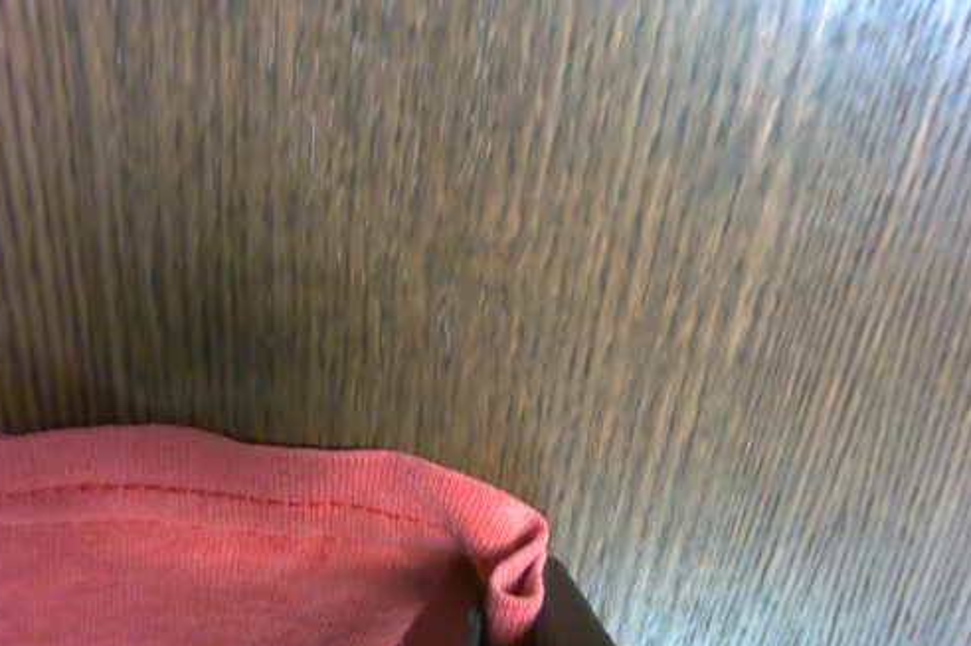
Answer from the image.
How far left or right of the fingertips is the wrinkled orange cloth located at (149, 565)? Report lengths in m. left: 0.050
